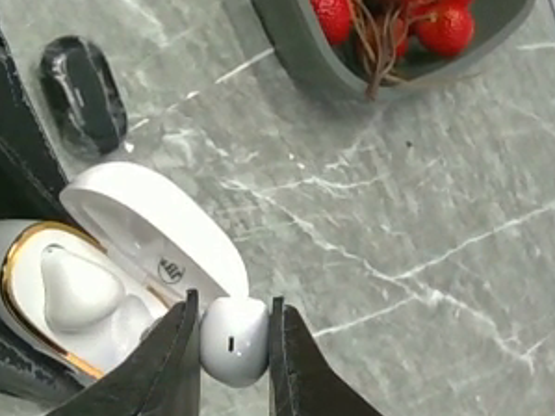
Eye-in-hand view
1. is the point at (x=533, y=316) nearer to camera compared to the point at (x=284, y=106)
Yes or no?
No.
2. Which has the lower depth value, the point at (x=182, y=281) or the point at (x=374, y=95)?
Comparing the point at (x=182, y=281) and the point at (x=374, y=95), the smaller distance from the camera belongs to the point at (x=182, y=281).
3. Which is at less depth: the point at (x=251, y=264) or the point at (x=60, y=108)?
Measured from the camera, the closer of the point at (x=251, y=264) and the point at (x=60, y=108) is the point at (x=60, y=108).
